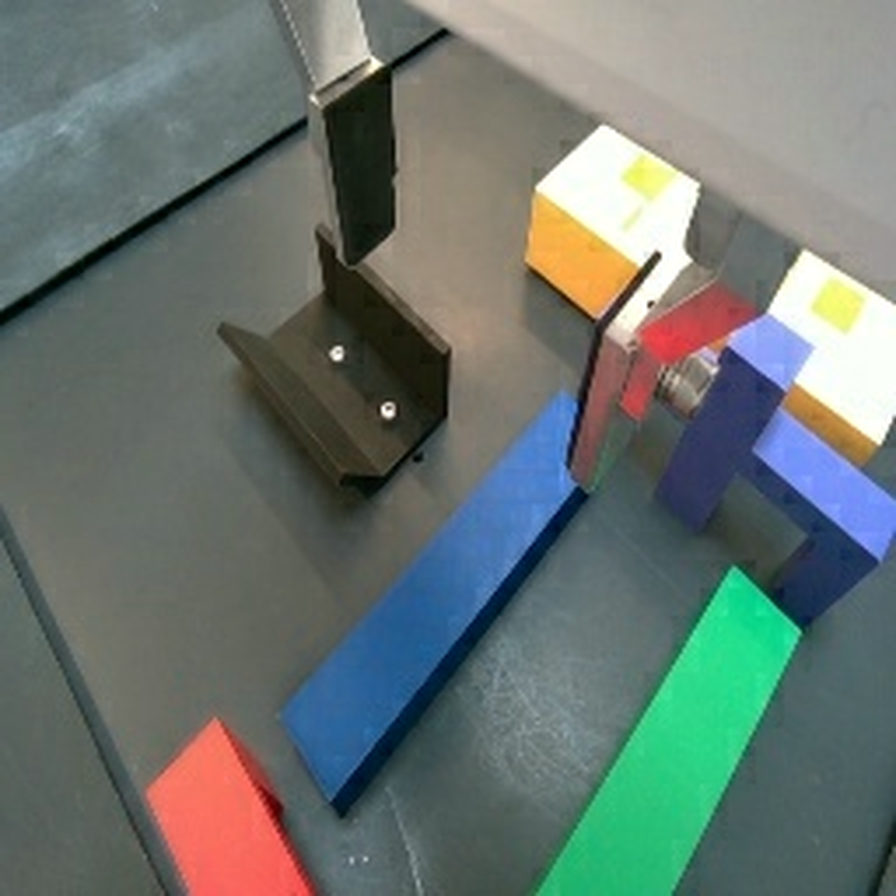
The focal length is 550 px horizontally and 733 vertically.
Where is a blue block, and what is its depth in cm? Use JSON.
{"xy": [348, 719], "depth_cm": 23.8}
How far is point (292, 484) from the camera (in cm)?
33.3
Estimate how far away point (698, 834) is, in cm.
22.0
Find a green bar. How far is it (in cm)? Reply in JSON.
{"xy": [642, 827], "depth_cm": 22.1}
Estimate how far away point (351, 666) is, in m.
0.248
